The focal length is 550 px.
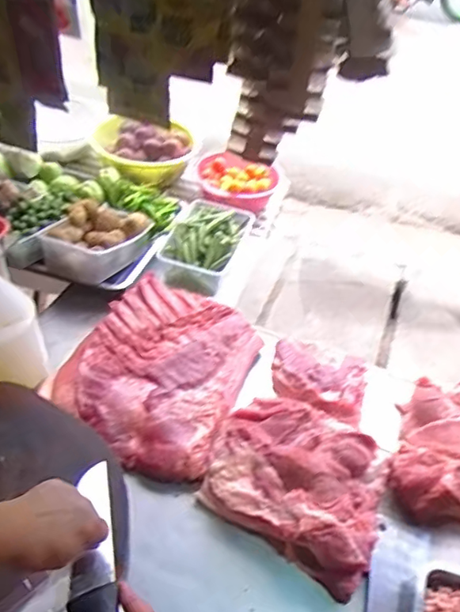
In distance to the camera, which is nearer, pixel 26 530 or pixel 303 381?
pixel 26 530

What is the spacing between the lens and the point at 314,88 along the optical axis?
1.924ft

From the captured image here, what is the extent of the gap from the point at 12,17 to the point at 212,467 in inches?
25.67

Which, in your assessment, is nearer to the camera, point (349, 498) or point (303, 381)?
point (349, 498)

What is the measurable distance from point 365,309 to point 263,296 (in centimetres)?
42.7

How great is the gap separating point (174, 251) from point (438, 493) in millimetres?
705

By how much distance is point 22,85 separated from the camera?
0.708m

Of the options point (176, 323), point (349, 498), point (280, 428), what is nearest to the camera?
point (349, 498)

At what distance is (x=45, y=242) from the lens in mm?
1087

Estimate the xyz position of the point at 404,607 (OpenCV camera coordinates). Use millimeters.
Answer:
(240, 414, 740)

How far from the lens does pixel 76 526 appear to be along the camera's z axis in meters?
0.539

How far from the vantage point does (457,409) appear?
36.49 inches

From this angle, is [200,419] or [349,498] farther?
[200,419]

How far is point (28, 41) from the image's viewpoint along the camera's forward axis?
64.1 centimetres

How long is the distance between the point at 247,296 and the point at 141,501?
136.9 cm

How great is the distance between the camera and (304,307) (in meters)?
2.229

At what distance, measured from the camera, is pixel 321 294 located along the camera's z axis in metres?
2.300

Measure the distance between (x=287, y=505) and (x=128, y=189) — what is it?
0.831 meters

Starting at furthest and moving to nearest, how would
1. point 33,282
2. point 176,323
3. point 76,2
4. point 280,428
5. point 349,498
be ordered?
point 33,282
point 176,323
point 280,428
point 349,498
point 76,2

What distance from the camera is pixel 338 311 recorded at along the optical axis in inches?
88.45

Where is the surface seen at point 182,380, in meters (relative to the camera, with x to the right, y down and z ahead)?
(-0.084, 0.132, 0.960)

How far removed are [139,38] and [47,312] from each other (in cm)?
64.9

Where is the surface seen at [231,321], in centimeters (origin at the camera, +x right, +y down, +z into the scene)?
(0.3, 3.0, 106.7)
